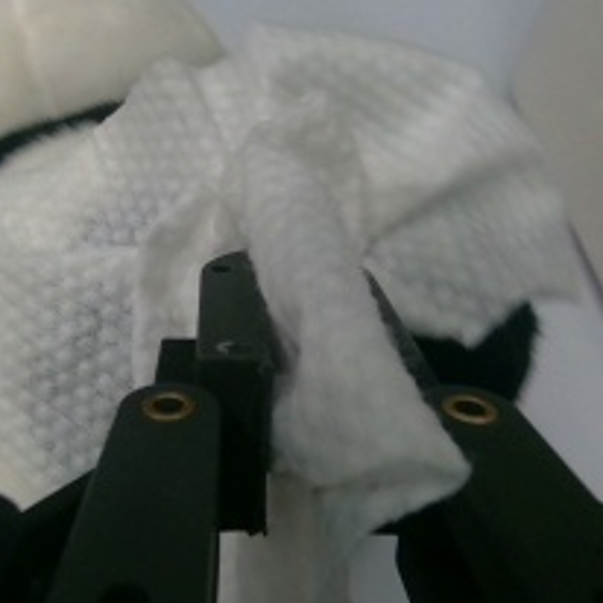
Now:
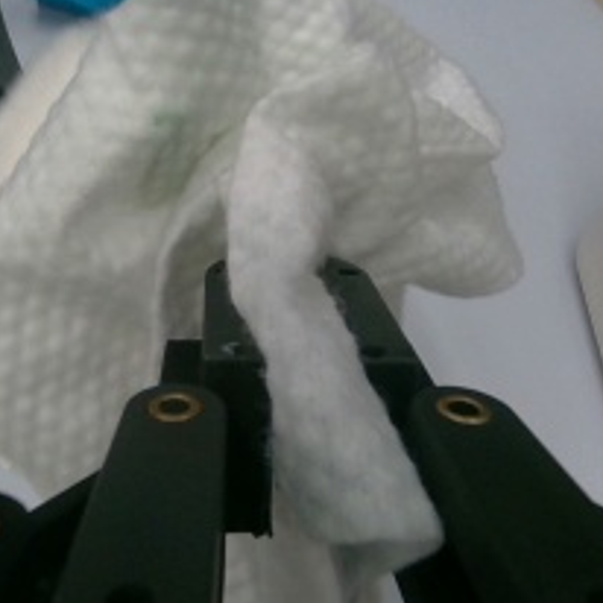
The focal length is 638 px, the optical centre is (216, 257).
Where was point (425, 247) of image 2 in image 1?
moved
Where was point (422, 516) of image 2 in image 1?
on the gripper
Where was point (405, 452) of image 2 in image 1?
on the gripper
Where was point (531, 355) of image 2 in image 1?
hidden
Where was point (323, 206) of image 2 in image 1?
moved
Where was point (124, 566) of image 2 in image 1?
on the gripper
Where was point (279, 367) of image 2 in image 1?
moved
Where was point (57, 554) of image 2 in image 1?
on the gripper
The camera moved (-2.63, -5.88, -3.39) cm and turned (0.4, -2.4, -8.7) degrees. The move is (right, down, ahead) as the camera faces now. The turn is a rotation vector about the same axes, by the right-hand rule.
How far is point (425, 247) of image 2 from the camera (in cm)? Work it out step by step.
Same point in image 1: it moved, so can't triangulate
Depth by eye: about 12.4 cm
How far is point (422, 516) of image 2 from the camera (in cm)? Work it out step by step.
Same point in image 1: it moves with the camera, so can't triangulate
Depth by eye: about 6.2 cm
